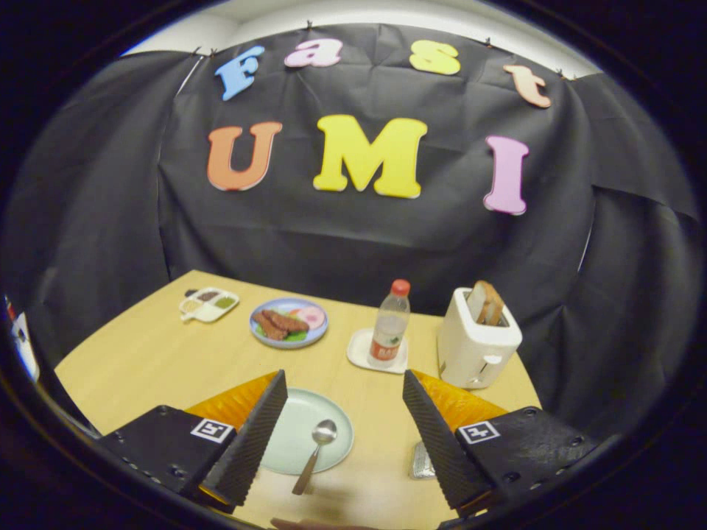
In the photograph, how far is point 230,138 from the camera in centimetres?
64.9

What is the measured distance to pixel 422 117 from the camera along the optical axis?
0.559 metres

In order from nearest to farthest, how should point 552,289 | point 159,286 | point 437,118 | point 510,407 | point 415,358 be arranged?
point 510,407, point 415,358, point 437,118, point 552,289, point 159,286

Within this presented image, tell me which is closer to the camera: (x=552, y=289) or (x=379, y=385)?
(x=379, y=385)

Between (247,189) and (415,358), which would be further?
(247,189)

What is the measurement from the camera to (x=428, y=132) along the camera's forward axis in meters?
0.577

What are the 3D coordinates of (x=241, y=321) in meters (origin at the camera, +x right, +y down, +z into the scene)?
(-0.306, 0.175, 0.580)

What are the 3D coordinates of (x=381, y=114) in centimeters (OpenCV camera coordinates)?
(8.5, -52.5, 57.5)

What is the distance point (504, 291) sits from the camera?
71.0 cm

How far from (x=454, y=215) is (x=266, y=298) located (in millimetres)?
655

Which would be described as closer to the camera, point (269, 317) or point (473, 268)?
point (269, 317)

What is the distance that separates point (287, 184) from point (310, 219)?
0.156 metres

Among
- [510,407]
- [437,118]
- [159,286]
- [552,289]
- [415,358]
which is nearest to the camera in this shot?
[510,407]

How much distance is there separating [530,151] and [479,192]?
27.9 centimetres

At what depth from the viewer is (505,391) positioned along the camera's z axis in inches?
14.48

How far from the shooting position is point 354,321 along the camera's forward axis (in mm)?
643

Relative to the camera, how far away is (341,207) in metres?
0.712

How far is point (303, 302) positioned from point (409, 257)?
363 millimetres

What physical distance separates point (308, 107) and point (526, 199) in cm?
78.1

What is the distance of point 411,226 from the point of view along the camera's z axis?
27.58 inches

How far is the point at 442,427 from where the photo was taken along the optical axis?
0.071m

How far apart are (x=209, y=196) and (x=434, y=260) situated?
85.3cm

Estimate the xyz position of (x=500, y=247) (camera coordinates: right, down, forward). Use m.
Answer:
(0.483, -0.068, 0.671)
